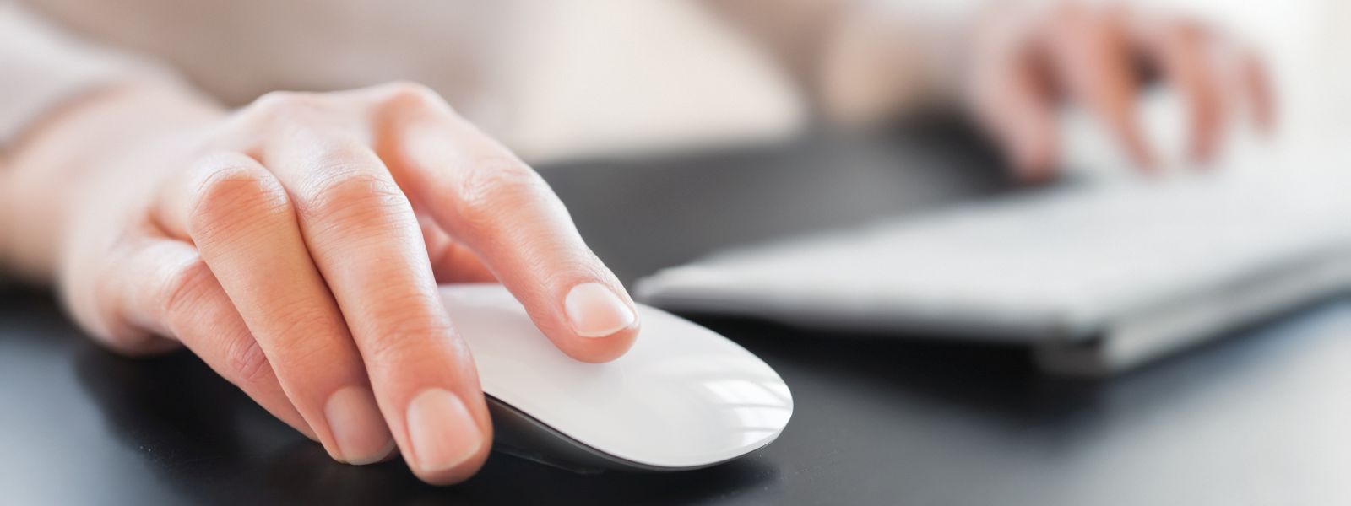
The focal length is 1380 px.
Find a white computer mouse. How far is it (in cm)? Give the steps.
Position in the image: (621, 393)
Opposite edges: (476, 361), (787, 422)
Apparent size = √((787 − 476)² + (422 − 361)²) = 317 px
Actual size ≈ 5.5 cm
Distance from the camera = focal length × actual size ÷ apparent size = 1380 × 5.5 ÷ 317 = 23.9 cm
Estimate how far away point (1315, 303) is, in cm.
34.9
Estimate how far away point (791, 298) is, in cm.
30.8
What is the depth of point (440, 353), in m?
0.227
